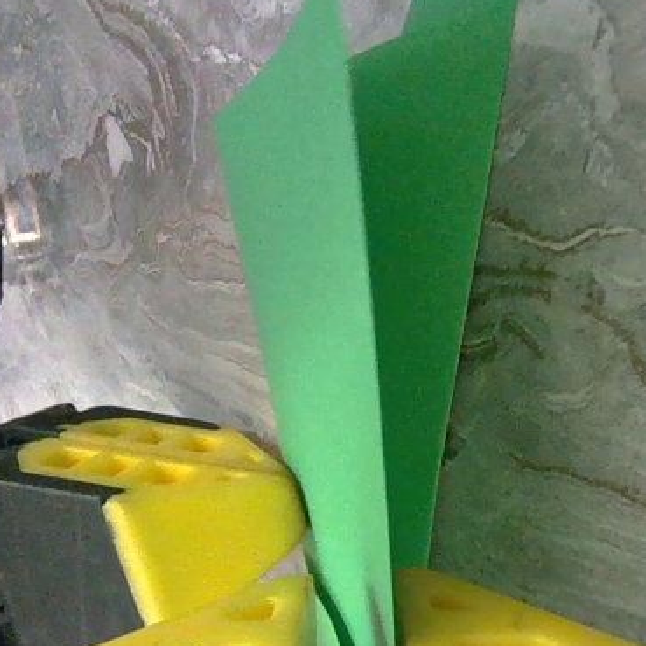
gripper tip distance to the green paper at [431, 83]:
2.8 inches
